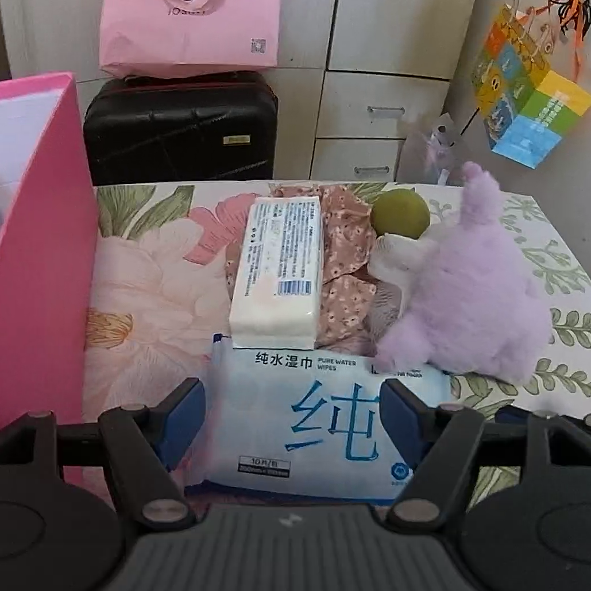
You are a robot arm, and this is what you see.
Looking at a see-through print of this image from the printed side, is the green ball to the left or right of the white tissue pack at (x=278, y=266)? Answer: right
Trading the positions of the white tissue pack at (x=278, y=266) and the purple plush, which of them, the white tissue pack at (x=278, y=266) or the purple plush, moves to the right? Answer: the white tissue pack
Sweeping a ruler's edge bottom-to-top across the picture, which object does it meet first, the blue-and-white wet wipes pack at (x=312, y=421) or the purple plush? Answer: the blue-and-white wet wipes pack
